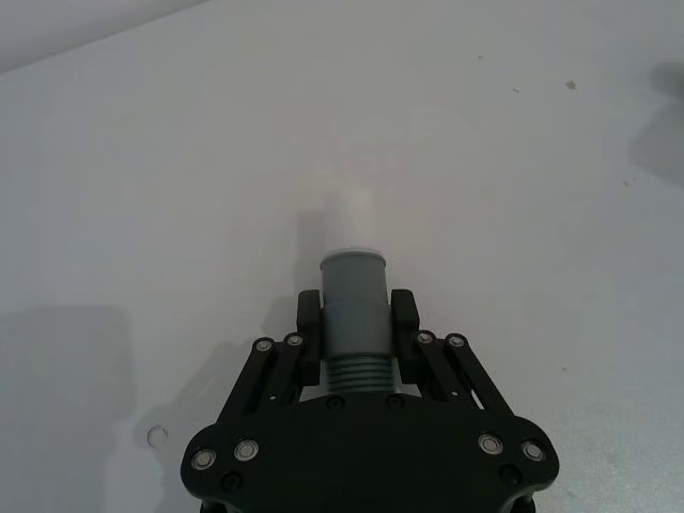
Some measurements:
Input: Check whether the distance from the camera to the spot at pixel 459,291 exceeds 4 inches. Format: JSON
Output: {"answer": true}
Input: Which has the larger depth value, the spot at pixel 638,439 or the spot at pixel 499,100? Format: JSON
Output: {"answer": "spot at pixel 499,100"}
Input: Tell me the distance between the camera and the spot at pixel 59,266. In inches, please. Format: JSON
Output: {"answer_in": 8.1}
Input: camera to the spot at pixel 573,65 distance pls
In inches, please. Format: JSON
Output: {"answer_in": 9.5}
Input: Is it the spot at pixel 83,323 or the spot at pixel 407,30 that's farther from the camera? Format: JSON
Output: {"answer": "spot at pixel 407,30"}
